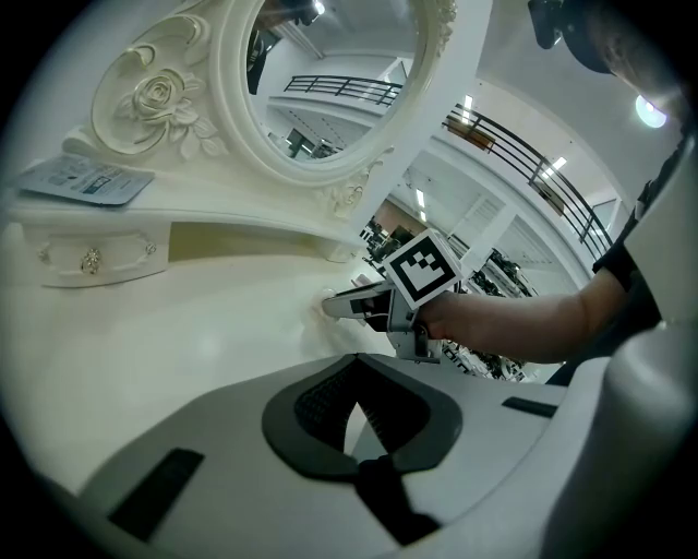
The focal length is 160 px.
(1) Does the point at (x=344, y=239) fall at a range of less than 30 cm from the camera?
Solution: no
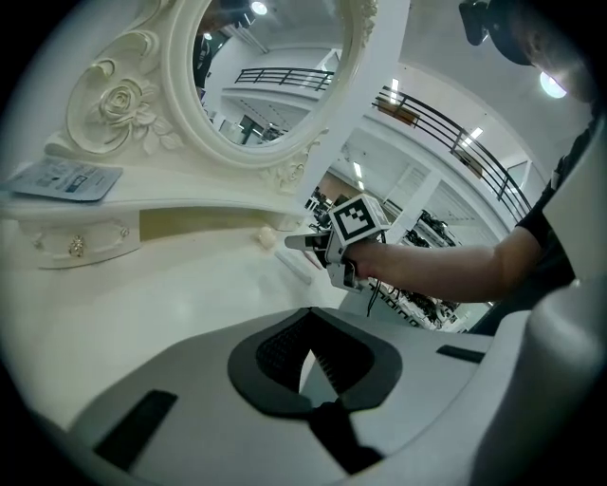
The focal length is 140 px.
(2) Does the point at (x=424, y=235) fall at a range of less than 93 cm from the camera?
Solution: no
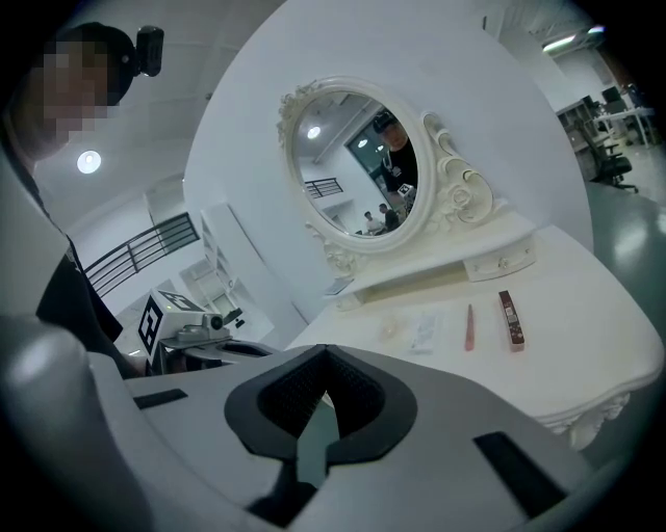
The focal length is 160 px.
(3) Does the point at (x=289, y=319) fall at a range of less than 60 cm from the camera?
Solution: no
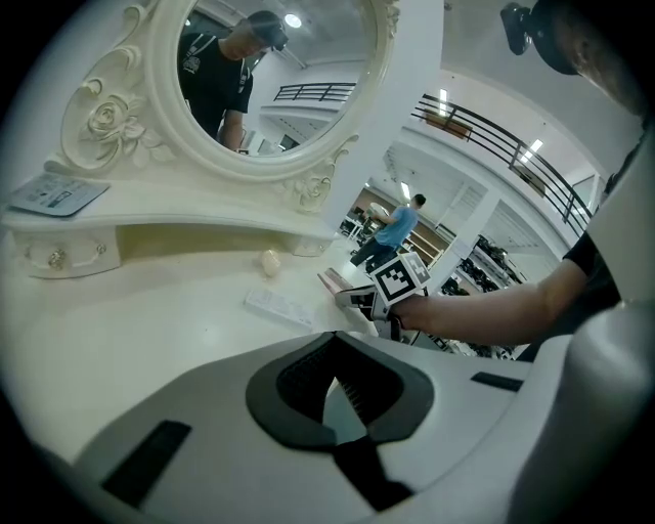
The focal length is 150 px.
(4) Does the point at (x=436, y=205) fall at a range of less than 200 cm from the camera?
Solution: no
